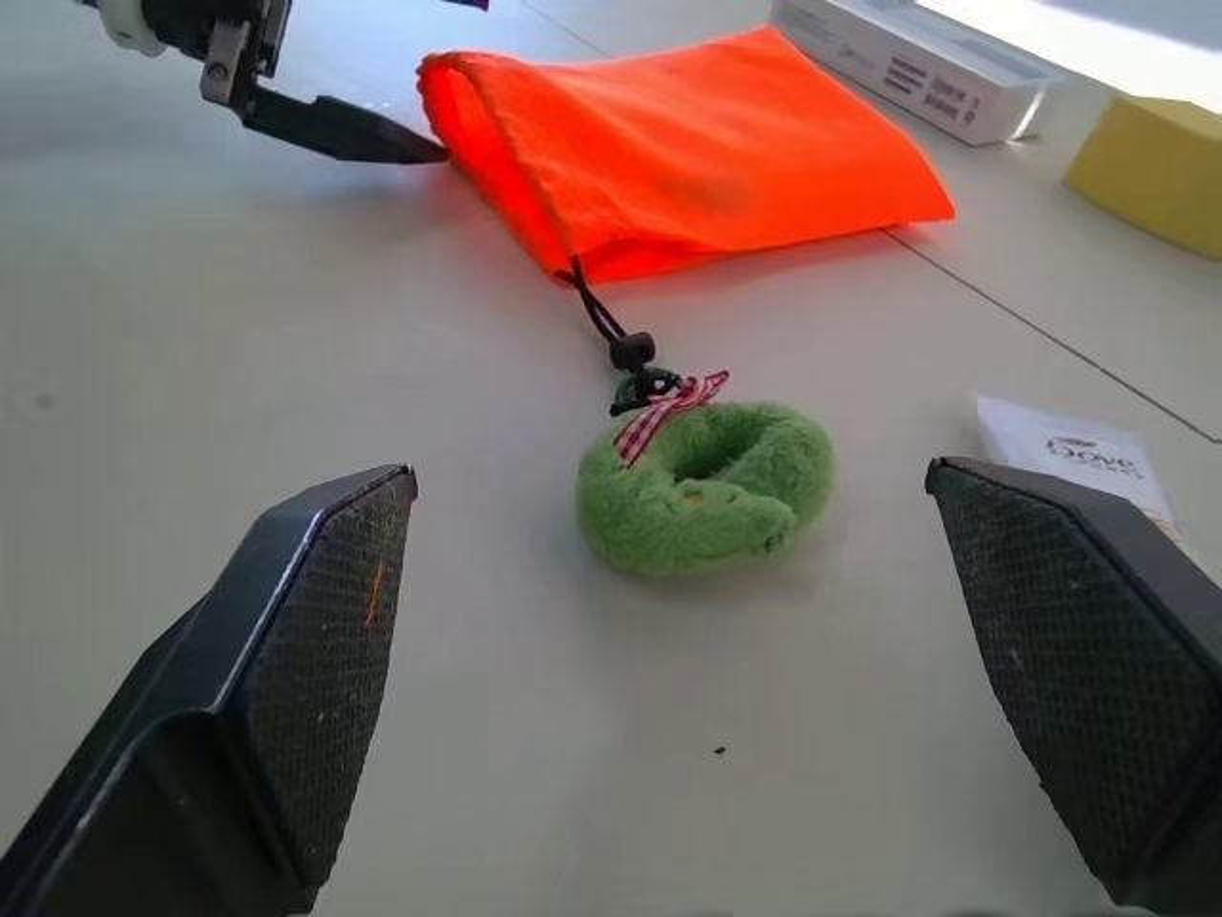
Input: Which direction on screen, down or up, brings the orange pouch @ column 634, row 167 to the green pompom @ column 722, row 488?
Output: down
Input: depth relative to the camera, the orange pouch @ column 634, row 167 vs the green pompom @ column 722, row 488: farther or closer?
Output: farther
